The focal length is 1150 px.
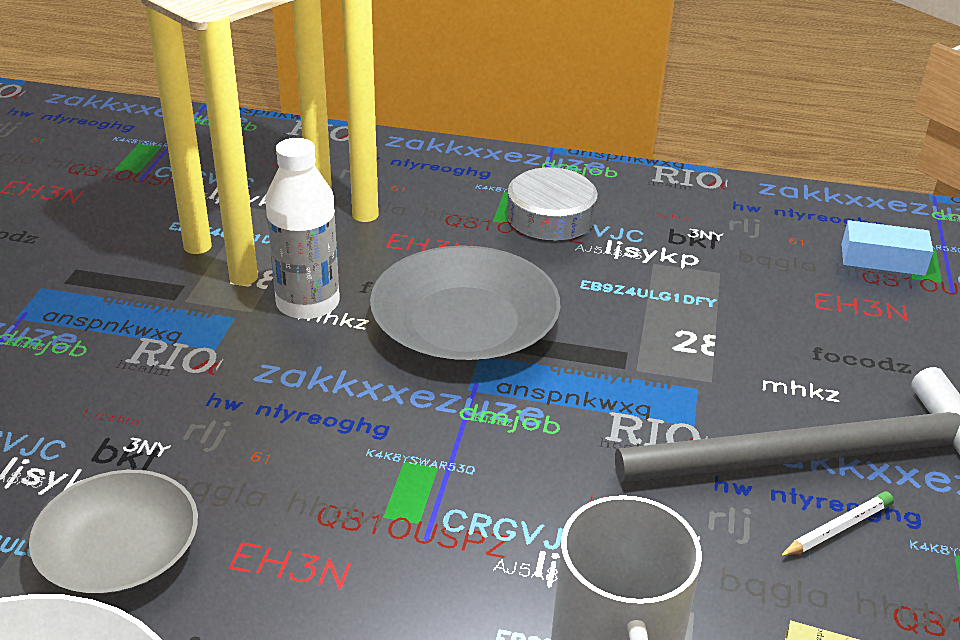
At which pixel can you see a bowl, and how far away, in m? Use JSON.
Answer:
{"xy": [113, 531], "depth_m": 0.784}

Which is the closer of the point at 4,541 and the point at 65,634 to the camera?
the point at 65,634

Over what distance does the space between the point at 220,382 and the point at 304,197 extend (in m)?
0.16

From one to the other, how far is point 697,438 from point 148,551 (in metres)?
0.41

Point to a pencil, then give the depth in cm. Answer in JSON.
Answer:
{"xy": [840, 523], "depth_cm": 79.9}

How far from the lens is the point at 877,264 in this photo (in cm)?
105.9

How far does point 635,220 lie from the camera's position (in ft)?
3.67

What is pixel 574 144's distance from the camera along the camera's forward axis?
7.957ft

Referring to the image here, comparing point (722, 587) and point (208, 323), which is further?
point (208, 323)

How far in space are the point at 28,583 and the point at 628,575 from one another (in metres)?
0.39

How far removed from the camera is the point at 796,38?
3.17 m

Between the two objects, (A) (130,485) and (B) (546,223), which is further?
(B) (546,223)

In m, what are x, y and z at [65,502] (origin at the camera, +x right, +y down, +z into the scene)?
(-0.283, 0.125, 0.788)

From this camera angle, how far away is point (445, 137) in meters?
1.24

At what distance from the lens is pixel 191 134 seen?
0.98 meters

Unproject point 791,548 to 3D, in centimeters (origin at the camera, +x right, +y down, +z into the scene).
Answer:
(21.1, 15.5, 78.3)

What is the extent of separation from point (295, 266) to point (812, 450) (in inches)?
16.99

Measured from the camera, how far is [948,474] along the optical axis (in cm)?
85.4

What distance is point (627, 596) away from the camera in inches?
29.13
